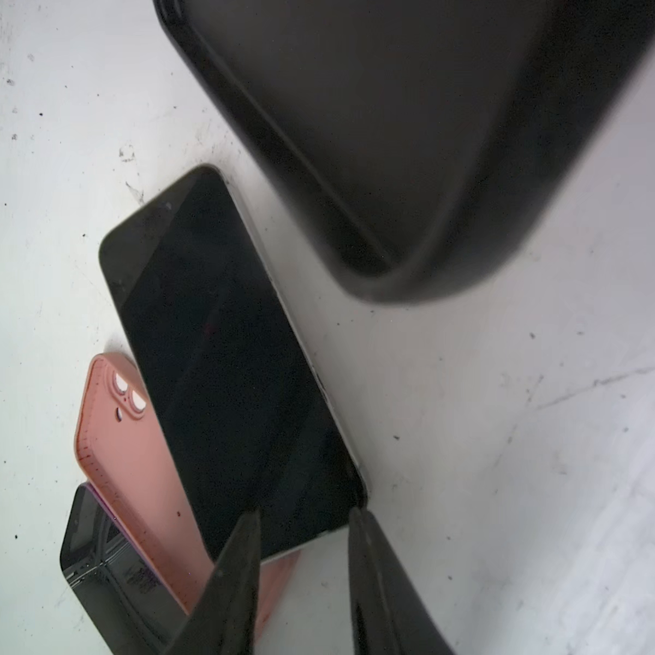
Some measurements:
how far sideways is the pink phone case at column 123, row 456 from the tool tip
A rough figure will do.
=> left 0.10 m
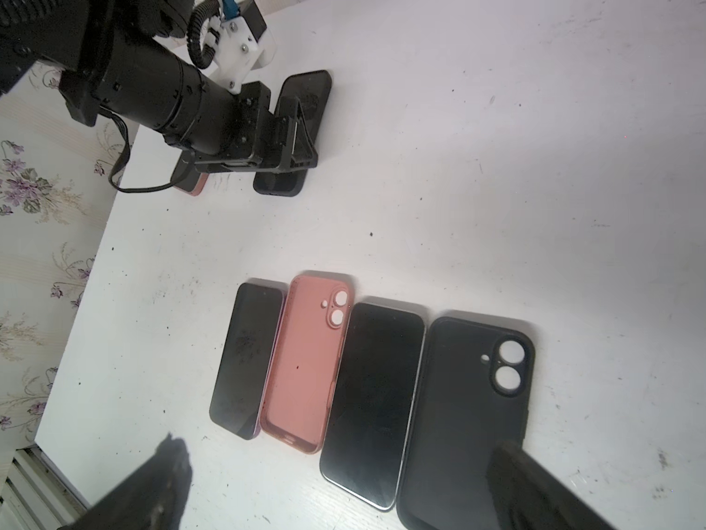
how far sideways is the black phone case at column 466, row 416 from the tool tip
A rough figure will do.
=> right 0.10 m
